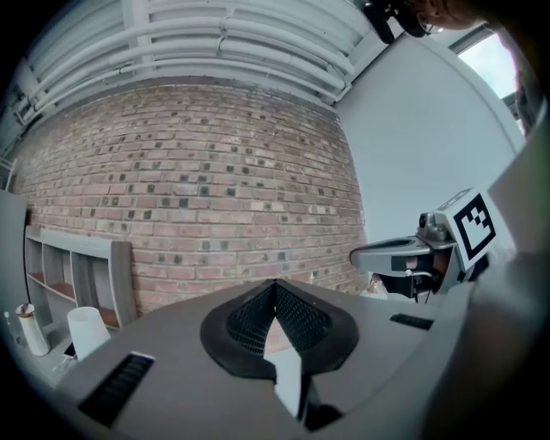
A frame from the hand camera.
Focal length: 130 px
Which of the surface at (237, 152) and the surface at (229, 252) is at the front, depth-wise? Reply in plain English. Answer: The surface at (229, 252) is nearer.
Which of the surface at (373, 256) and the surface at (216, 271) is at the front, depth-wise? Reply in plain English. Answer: The surface at (373, 256) is nearer.
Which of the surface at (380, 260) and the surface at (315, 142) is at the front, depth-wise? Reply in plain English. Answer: The surface at (380, 260) is nearer.
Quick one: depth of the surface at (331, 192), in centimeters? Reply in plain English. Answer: The camera is 77.8 cm from the surface at (331, 192).
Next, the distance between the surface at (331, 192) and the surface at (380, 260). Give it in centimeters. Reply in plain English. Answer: Roughly 74.6 cm.
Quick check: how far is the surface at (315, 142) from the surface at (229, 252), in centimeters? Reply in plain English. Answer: Looks like 89.0 cm.
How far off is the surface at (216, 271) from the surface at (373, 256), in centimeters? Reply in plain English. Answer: About 53.1 cm apart.
